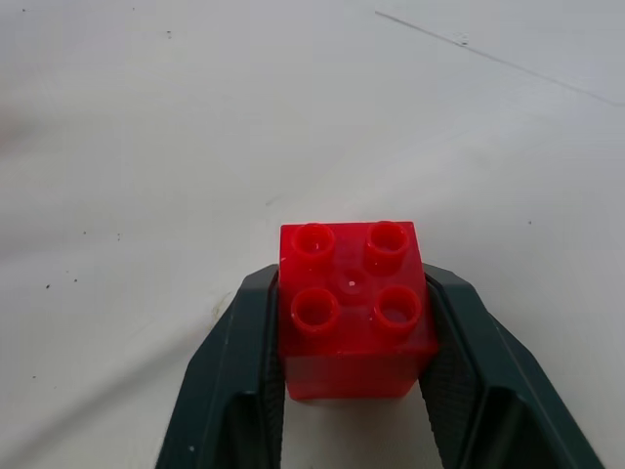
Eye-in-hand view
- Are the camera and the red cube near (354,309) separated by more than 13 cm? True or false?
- False.
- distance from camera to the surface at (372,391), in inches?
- ~3.5 in.
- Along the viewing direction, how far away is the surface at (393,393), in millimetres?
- ~91 mm.
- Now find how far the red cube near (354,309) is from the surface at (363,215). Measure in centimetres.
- ~6.4 cm.
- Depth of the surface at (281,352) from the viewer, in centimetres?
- ~7.1 cm.
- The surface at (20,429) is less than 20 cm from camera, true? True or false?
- True.
